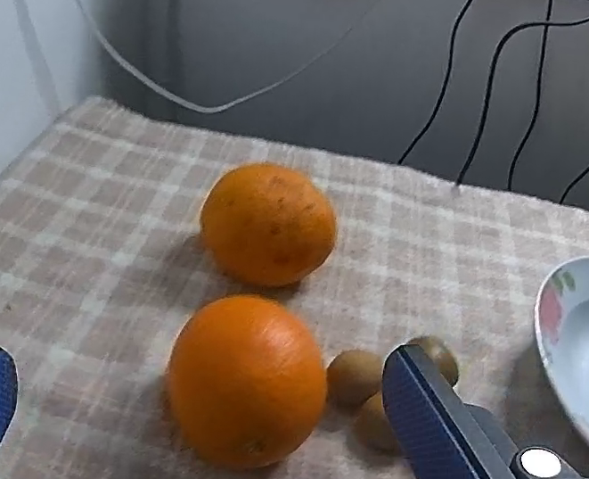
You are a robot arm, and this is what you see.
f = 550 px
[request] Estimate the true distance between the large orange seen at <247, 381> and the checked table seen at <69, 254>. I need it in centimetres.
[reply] ~15.9 cm
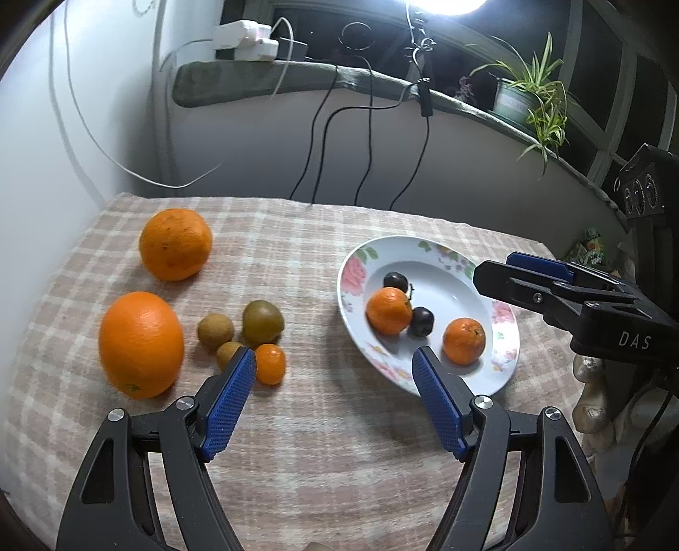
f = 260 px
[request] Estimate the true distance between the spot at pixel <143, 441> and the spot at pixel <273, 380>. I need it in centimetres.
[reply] ~11.0 cm
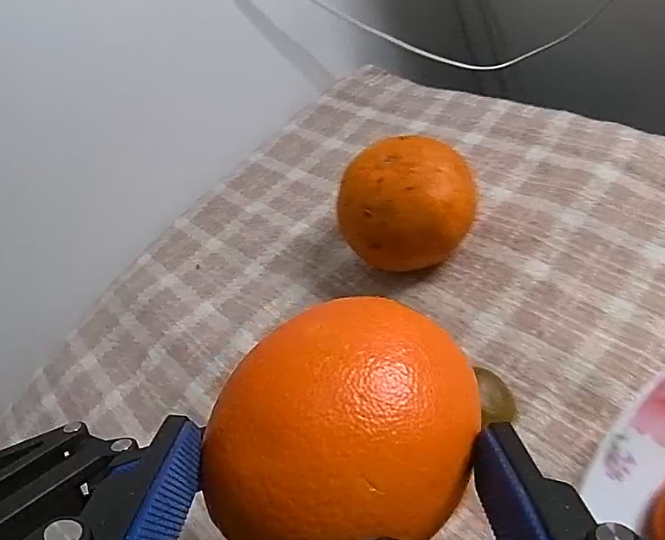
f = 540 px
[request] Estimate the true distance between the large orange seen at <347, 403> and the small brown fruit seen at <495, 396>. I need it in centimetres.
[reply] ~10.1 cm
